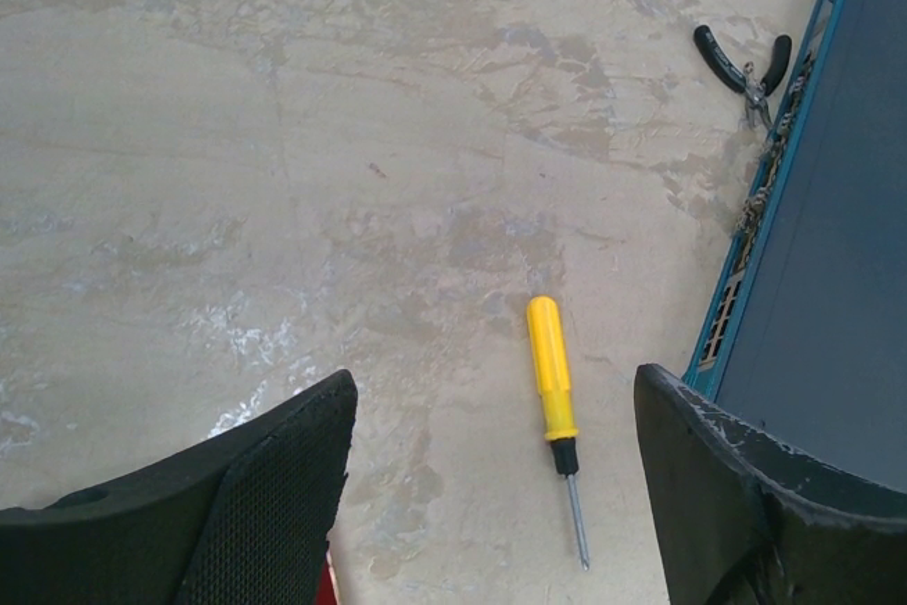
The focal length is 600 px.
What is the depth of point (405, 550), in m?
0.300
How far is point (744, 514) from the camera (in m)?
0.078
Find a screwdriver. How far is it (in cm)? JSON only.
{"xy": [549, 369], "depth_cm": 33.4}
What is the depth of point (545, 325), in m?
0.341
